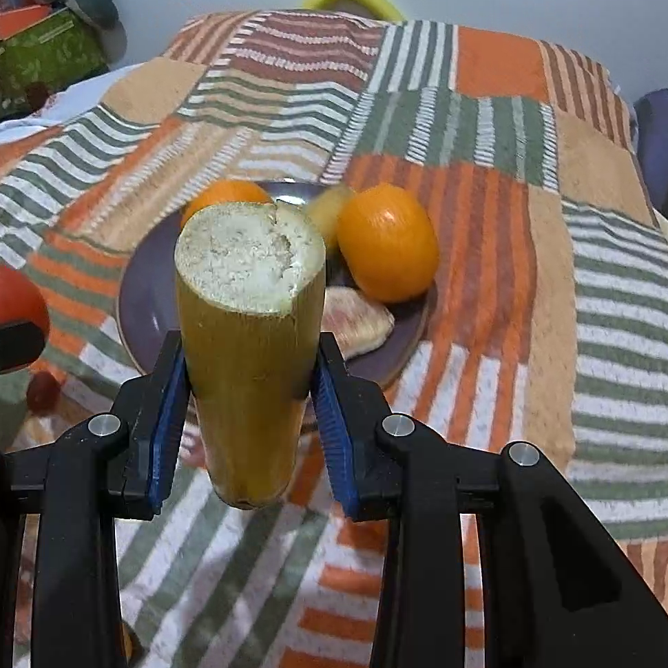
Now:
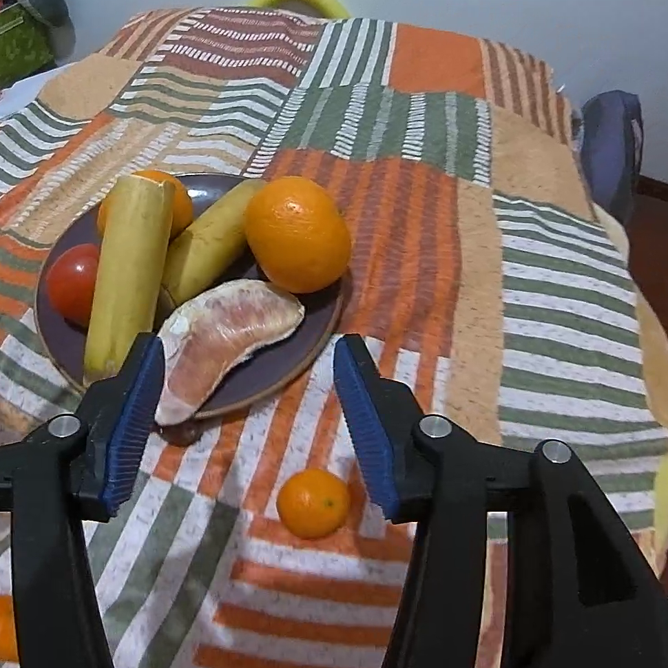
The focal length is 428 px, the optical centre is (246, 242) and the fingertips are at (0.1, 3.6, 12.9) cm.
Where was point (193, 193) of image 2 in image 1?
[277, 200]
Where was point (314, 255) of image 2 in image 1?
[408, 264]
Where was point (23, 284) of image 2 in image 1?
[101, 292]
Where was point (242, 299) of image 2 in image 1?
[334, 307]
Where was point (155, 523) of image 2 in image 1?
[247, 531]
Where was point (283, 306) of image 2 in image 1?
[374, 315]
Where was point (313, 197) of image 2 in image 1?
[407, 207]
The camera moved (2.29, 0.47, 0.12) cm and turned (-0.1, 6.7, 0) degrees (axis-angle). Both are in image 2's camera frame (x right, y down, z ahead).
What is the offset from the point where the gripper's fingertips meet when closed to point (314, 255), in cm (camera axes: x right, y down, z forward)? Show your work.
In image 1: (408, 264)
Lens distortion: too large to triangulate
Depth ≈ 21.9 cm
Right of the camera = (x − centre x) × depth ÷ focal length = (314 − 246) × 21.9 ÷ 428 = 3.5 cm
Down from the camera = (y − centre y) × depth ÷ focal length = (255 − 242) × 21.9 ÷ 428 = 0.7 cm
From the fingertips = (right, down, depth) − fingertips = (3.5, 0.7, 21.9) − (0.1, 3.6, 12.9) = (3.4, -2.9, 9.0) cm
Between the fingers? no
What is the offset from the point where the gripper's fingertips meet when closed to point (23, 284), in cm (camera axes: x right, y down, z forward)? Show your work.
In image 1: (101, 292)
Lens distortion: too large to triangulate
Depth ≈ 27.1 cm
Right of the camera ≈ -15.7 cm
Down from the camera ≈ 3.0 cm
From the fingertips = (right, down, depth) − fingertips = (-15.7, 3.0, 27.1) − (0.1, 3.6, 12.9) = (-15.8, -0.6, 14.2) cm
Between the fingers? no
